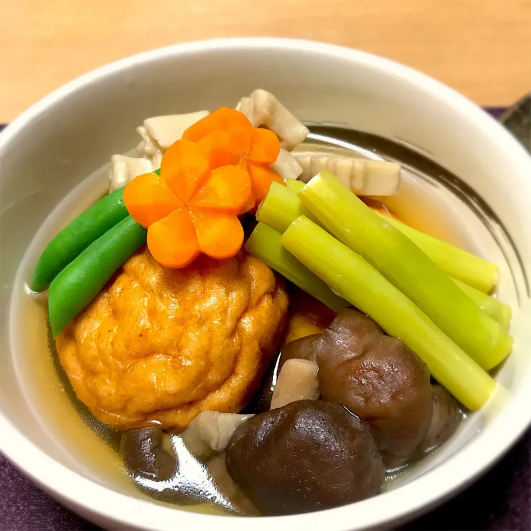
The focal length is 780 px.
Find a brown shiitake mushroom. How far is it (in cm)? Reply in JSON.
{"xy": [304, 458], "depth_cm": 17.2}
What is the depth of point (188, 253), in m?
0.19
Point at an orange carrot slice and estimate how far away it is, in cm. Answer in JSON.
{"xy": [223, 124], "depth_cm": 19.9}
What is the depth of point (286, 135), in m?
0.22
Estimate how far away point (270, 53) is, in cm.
22.9
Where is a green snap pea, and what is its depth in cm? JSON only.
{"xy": [91, 272], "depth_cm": 20.1}
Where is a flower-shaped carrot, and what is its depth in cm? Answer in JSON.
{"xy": [192, 203], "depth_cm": 19.1}
